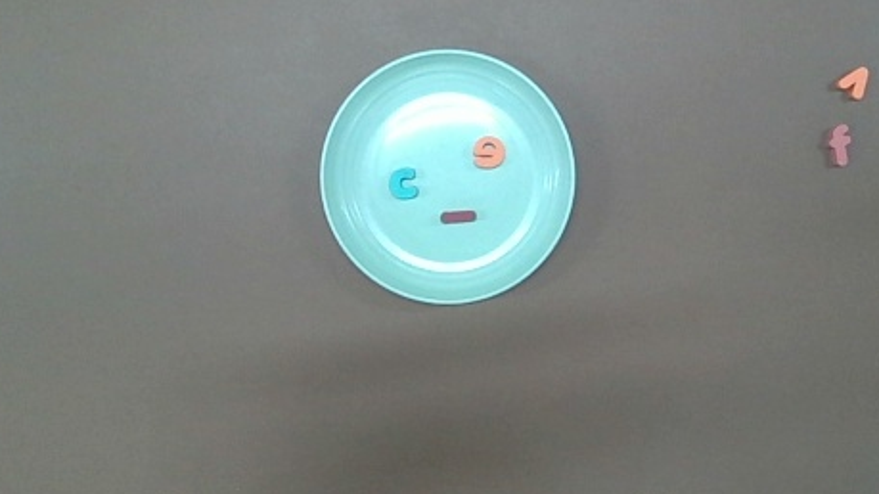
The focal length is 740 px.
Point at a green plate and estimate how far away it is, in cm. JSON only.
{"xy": [523, 249], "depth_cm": 59.3}
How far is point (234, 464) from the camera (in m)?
0.62
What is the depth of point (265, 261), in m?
0.60
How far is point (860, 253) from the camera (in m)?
0.62
